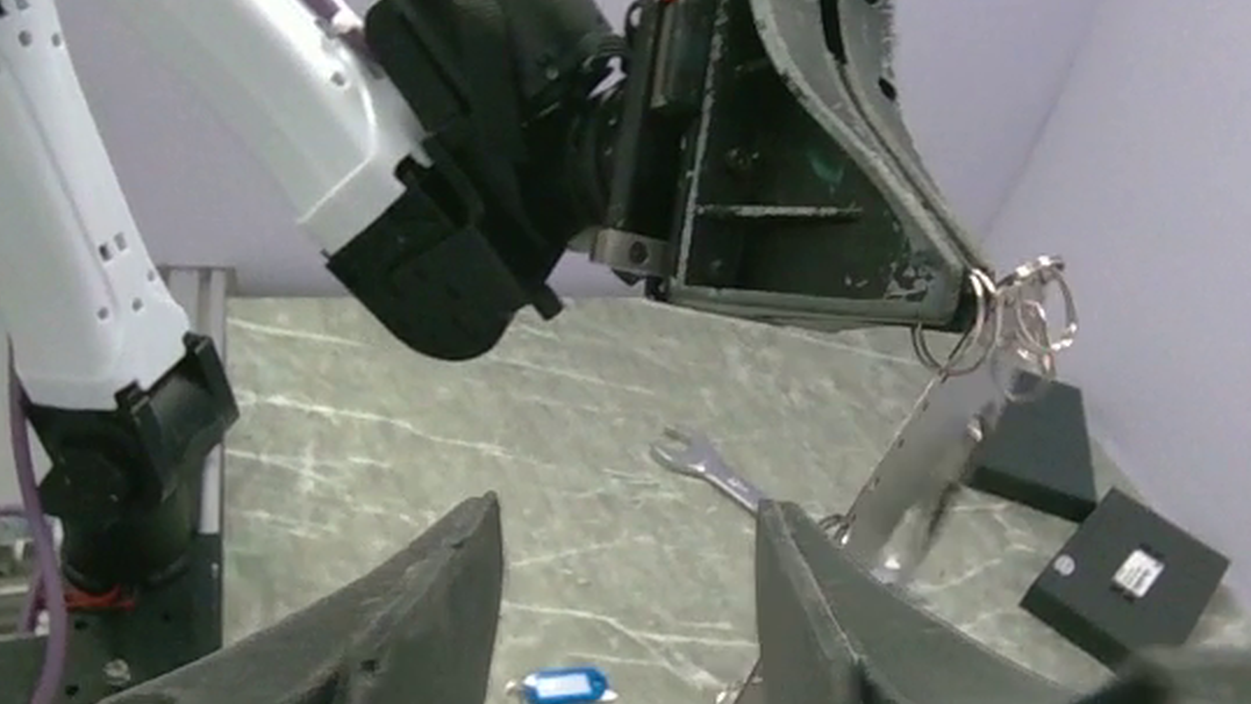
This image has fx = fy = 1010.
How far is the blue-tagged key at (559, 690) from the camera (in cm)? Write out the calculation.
True size ≈ 5.2 cm
Edge pixels: (515, 703), (605, 677)
Apparent size = √((605 - 515)² + (703 - 677)²) = 94 px
Distance from the camera = focal length × true size / apparent size = 1010 × 5.2 / 94 = 55.9 cm
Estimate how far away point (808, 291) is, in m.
0.244
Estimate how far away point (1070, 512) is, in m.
0.785
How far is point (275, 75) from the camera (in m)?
0.340
